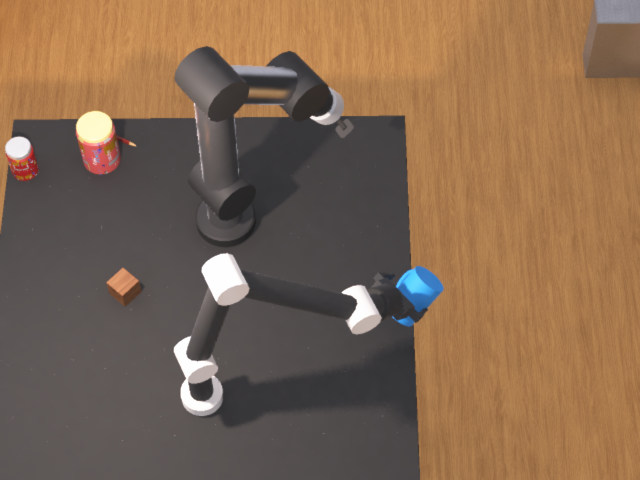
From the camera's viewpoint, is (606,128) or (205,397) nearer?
(205,397)

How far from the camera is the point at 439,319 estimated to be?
4498 mm

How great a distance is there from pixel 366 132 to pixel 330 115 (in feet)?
0.85

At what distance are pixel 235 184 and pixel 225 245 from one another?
0.20 metres

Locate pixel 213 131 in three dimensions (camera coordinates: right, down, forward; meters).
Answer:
(-0.220, -0.224, 3.203)

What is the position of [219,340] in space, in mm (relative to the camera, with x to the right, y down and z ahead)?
(-222, 222, 3426)

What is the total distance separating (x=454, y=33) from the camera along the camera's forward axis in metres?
5.04

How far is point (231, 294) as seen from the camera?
9.713ft

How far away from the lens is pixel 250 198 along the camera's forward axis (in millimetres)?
3454

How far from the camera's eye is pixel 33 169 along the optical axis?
142.70 inches

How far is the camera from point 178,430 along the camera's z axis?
10.879 feet

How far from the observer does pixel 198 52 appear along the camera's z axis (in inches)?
122.40

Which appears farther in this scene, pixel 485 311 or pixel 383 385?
pixel 485 311

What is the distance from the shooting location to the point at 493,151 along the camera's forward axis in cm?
479.7

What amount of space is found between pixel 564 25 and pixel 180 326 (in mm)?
2141

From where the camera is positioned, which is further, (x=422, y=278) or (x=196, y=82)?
(x=422, y=278)

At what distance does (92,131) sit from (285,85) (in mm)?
532
